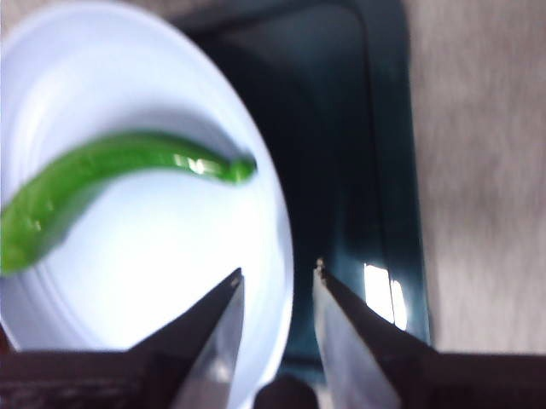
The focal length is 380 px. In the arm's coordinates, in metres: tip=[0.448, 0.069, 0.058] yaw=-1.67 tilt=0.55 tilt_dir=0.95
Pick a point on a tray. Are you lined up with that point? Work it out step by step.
Tray: pixel (375, 171)
Where the gripper would land: (299, 284)
Gap right in the image ≈ 0.019 m
Gap up in the image ≈ 0.040 m
Image right, in the arm's axes = (cos(yaw), sin(yaw)) = (cos(-1.67), sin(-1.67)) = (-0.099, -0.995)
Image up, in the arm's axes = (-sin(yaw), cos(yaw)) = (0.995, -0.099)
Move = gap right * image right + gap up * image up = 0.019 * (-0.099, -0.995) + 0.040 * (0.995, -0.099) = (0.038, -0.023) m
Target = tip + move = (0.448, 0.069) + (0.038, -0.023) = (0.486, 0.046) m
Distance to move = sqrt(0.038^2 + (-0.023)^2) = 0.044 m
Lined up (within 0.02 m)? 0.044 >= 0.02, so no
